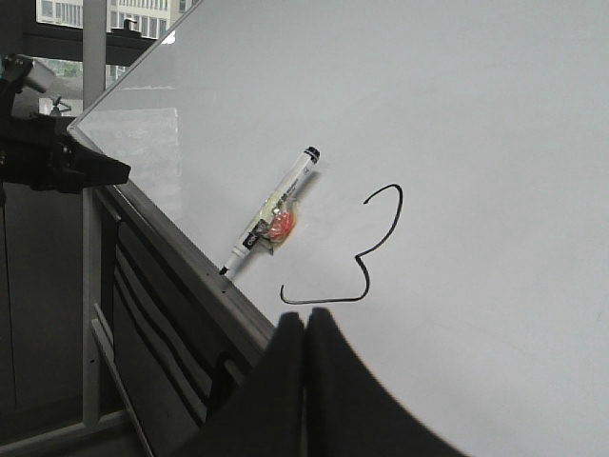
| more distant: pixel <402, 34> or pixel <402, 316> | Pixel <402, 34> |
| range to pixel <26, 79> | 42 cm |
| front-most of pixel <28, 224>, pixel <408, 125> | Pixel <408, 125> |
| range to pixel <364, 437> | 6 cm |
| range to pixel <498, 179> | 33 cm |
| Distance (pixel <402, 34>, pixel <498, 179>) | 23 cm |
